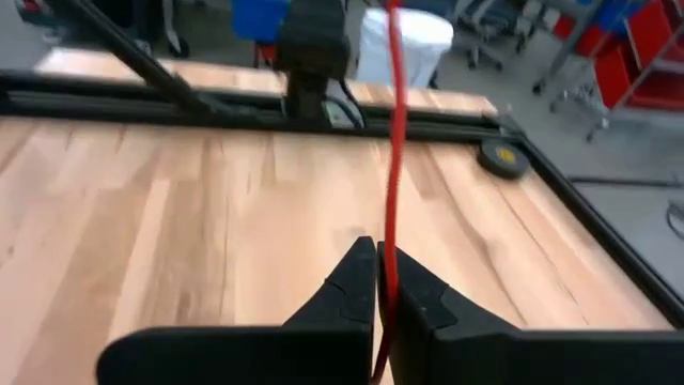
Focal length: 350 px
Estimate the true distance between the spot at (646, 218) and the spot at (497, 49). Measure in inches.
95.7 in
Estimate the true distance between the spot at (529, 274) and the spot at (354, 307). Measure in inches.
15.0 in
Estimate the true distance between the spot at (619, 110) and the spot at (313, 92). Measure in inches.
112.5 in
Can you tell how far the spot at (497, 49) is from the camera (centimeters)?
Maybe 368.0 cm.
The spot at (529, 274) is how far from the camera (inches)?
About 14.9 in from the camera.
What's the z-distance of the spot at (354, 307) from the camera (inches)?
Maybe 2.5 in.
